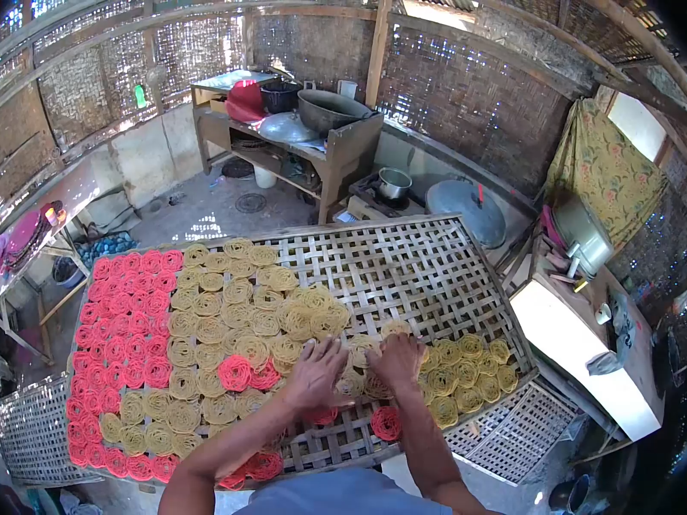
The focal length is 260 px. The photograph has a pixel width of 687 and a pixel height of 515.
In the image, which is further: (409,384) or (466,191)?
(466,191)

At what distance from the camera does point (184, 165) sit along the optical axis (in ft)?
6.165

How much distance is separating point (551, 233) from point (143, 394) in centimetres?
138.7

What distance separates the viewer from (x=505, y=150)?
1.200m

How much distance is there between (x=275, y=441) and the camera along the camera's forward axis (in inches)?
14.56

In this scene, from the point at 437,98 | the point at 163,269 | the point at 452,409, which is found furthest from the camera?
the point at 437,98

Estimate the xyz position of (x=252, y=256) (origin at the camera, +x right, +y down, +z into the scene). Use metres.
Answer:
(-0.220, -0.002, 0.611)

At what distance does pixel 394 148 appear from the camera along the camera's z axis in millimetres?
1525

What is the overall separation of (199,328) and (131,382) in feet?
0.665

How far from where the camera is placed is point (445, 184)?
1133 mm

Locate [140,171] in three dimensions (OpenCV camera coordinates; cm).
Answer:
(-158.2, -67.7, 152.6)

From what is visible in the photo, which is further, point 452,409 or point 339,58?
point 339,58

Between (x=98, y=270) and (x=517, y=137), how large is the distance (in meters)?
1.856

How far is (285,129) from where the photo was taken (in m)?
1.342

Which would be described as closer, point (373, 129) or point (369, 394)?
point (369, 394)

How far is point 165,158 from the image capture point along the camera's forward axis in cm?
163.1

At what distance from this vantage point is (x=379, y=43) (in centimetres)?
116.0

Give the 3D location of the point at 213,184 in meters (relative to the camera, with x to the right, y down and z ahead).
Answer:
(-1.118, -0.636, 2.026)

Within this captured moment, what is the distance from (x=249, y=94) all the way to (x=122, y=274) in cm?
137.9

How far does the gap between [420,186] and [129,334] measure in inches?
61.29

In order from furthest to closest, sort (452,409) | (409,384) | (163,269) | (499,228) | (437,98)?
(437,98) > (499,228) > (163,269) > (452,409) > (409,384)

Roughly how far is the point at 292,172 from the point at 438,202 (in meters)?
0.900

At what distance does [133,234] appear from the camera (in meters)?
1.573
